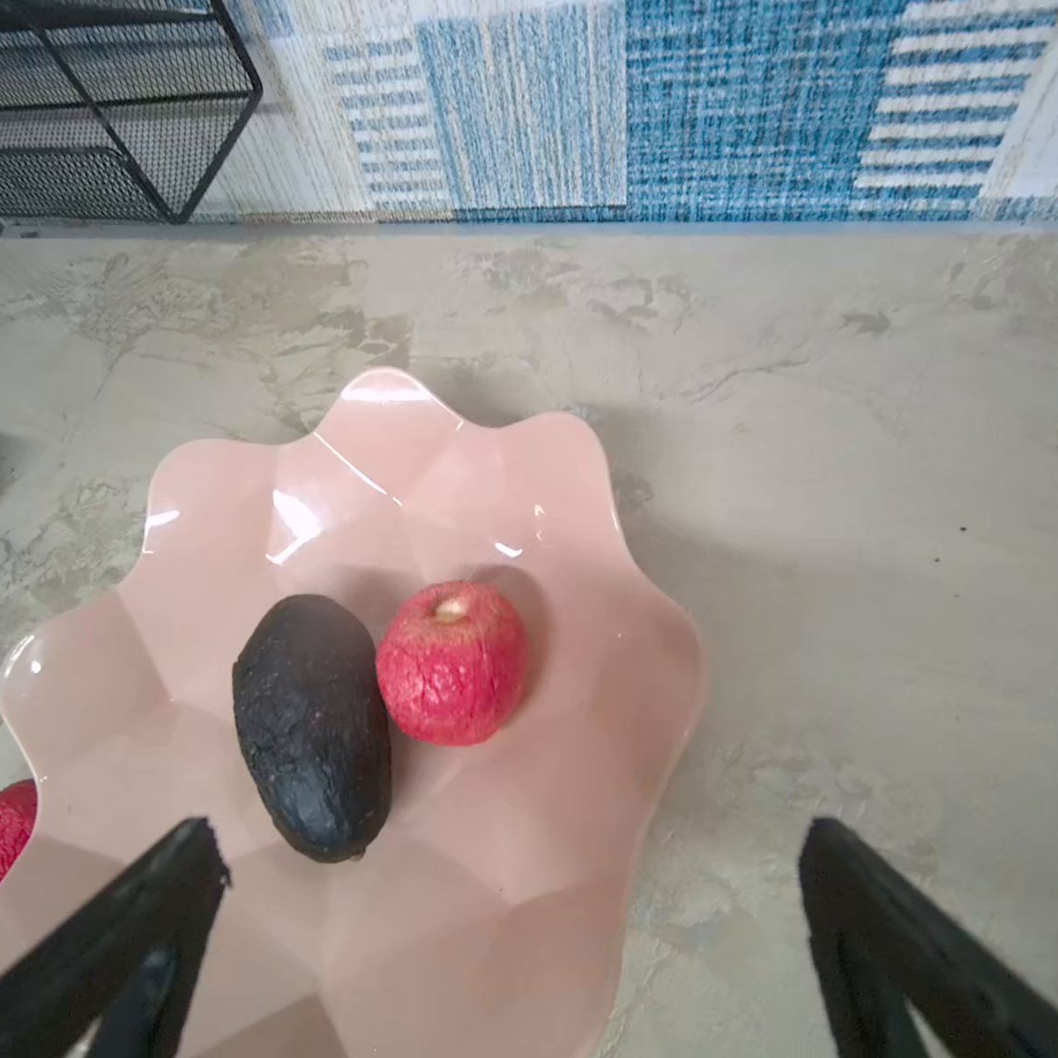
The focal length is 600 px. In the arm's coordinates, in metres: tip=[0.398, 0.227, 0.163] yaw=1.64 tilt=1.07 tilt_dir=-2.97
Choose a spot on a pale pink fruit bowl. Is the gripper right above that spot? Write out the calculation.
Pale pink fruit bowl: at (406, 477)
Where the gripper would land: (566, 902)
Offset right in the image ≈ -0.066 m
Offset up in the image ≈ 0.161 m
Image right, in the arm's axes = (cos(yaw), sin(yaw)) = (cos(1.64), sin(1.64)) = (-0.069, 0.998)
Image up, in the arm's axes = (-sin(yaw), cos(yaw)) = (-0.998, -0.069)
Move = offset right × image right + offset up × image up = -0.066 × (-0.069, 0.998) + 0.161 × (-0.998, -0.069) = (-0.156, -0.077) m
New position = tip + move = (0.398, 0.227) + (-0.156, -0.077) = (0.242, 0.150) m
Distance to move = √((-0.156)² + (-0.077)²) = 0.174 m
Lined up (within 0.02 m)? 0.174 ≥ 0.02, so no
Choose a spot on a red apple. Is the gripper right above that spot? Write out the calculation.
Red apple: at (451, 664)
Where the gripper would land: (566, 902)
Offset right in the image ≈ -0.034 m
Offset up in the image ≈ 0.067 m
Image right, in the arm's axes = (cos(yaw), sin(yaw)) = (cos(1.64), sin(1.64)) = (-0.069, 0.998)
Image up, in the arm's axes = (-sin(yaw), cos(yaw)) = (-0.998, -0.069)
Move = offset right × image right + offset up × image up = -0.034 × (-0.069, 0.998) + 0.067 × (-0.998, -0.069) = (-0.065, -0.039) m
New position = tip + move = (0.398, 0.227) + (-0.065, -0.039) = (0.333, 0.188) m
Distance to move = √((-0.065)² + (-0.039)²) = 0.076 m
Lined up (within 0.02 m)? 0.076 ≥ 0.02, so no
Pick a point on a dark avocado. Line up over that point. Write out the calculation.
Dark avocado: at (310, 724)
Where the gripper would land: (566, 902)
Offset right in the image ≈ -0.084 m
Offset up in the image ≈ 0.050 m
Image right, in the arm's axes = (cos(yaw), sin(yaw)) = (cos(1.64), sin(1.64)) = (-0.069, 0.998)
Image up, in the arm's axes = (-sin(yaw), cos(yaw)) = (-0.998, -0.069)
Move = offset right × image right + offset up × image up = -0.084 × (-0.069, 0.998) + 0.050 × (-0.998, -0.069) = (-0.044, -0.087) m
New position = tip + move = (0.398, 0.227) + (-0.044, -0.087) = (0.354, 0.140) m
Distance to move = √((-0.044)² + (-0.087)²) = 0.097 m
Lined up to begin with (within 0.02 m)? 0.097 ≥ 0.02, so no
